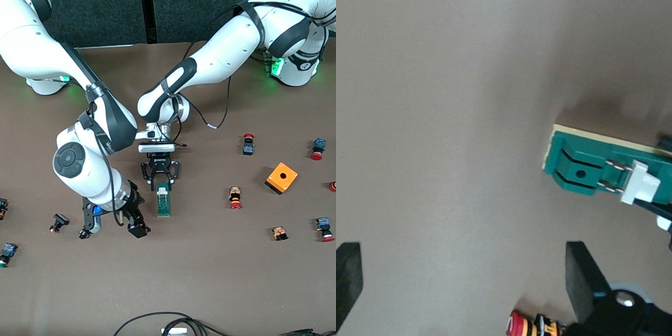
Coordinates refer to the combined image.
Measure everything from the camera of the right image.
<question>How close are the fingertips to the switch at 594,169, distance-wise? Don't use digits.</question>
<answer>Eighteen centimetres</answer>
<question>How close are the fingertips to the small red-capped button at 534,329, distance-wise? Don't use digits.</question>
<answer>Thirty-five centimetres</answer>
